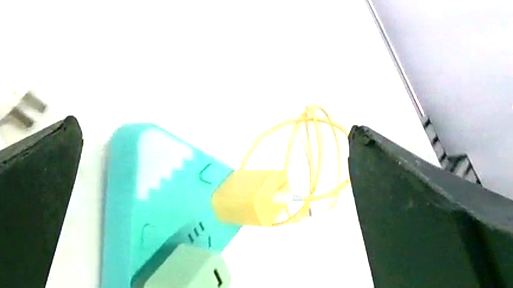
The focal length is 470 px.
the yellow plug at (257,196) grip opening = 4.5 cm
